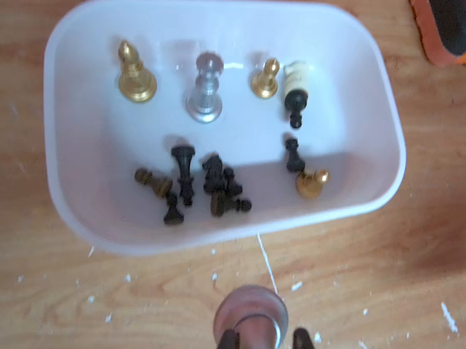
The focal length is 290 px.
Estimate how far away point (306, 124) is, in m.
0.282
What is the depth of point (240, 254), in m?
0.244
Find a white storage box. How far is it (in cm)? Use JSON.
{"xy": [80, 132], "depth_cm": 20.3}
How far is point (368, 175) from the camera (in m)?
0.254
